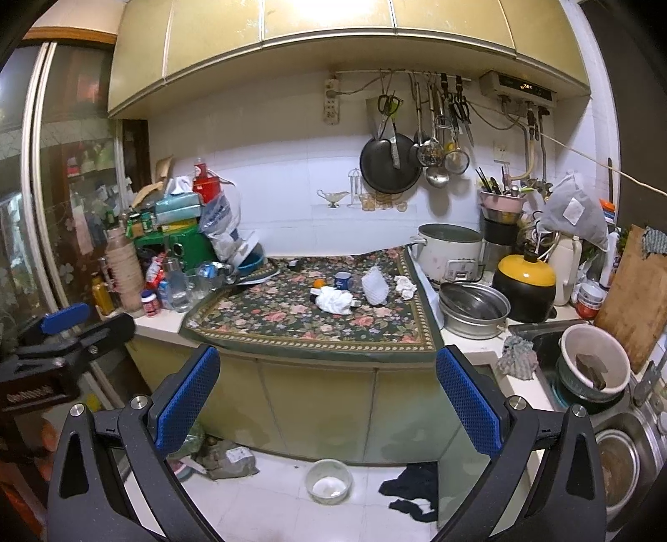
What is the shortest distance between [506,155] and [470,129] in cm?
23.3

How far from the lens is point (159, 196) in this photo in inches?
34.52

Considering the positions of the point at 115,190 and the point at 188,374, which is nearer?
the point at 188,374

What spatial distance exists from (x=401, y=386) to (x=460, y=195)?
2.493 ft

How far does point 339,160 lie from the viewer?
0.927 meters

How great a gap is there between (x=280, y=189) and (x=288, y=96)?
39.8 cm

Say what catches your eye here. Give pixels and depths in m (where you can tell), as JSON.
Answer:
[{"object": "small tissue", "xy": [404, 287], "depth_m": 0.805}, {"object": "wad", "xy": [336, 302], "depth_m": 0.738}, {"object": "sink", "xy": [544, 345]}, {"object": "sleeve", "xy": [375, 285], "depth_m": 0.746}]

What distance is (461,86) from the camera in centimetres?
64.9

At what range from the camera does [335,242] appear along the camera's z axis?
42.00 inches

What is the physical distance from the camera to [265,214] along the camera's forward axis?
106.4 cm

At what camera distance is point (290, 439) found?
852 mm

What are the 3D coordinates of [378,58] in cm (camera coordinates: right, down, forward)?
(17.9, -74.4, 63.0)

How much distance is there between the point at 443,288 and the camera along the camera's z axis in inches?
26.95

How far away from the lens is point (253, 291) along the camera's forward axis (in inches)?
35.27

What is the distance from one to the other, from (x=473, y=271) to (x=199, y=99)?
134.8cm

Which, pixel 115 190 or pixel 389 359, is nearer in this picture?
pixel 389 359

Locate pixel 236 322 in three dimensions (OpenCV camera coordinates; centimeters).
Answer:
(-26.7, 13.8, 72.0)

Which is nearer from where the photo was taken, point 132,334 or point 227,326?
point 132,334
